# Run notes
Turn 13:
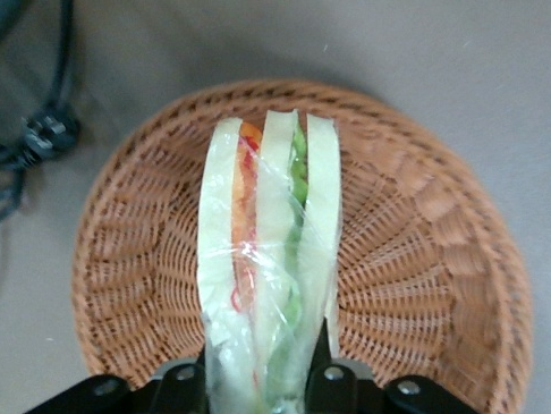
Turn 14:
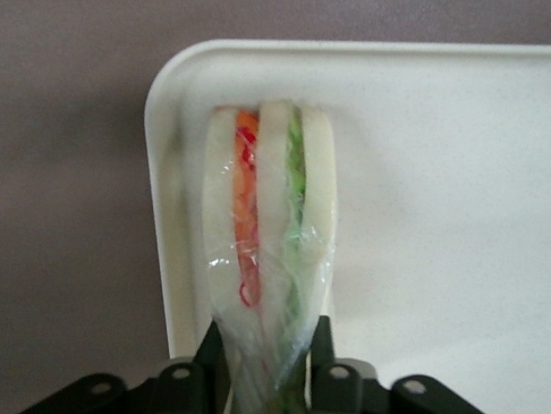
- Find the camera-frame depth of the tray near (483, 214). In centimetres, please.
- About 20.2 cm
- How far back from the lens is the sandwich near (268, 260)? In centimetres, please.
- About 13.8 cm
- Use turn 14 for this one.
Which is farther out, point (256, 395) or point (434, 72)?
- Point (434, 72)
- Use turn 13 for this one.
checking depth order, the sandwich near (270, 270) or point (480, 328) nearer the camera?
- The sandwich near (270, 270)
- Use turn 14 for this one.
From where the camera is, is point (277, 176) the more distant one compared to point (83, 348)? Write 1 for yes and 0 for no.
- 0
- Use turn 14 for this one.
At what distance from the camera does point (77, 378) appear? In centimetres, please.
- About 24.5 cm
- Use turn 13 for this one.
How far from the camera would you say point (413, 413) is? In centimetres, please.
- About 9.9 cm
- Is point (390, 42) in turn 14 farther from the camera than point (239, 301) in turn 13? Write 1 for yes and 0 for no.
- 1
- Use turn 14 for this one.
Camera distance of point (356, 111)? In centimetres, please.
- About 18.9 cm
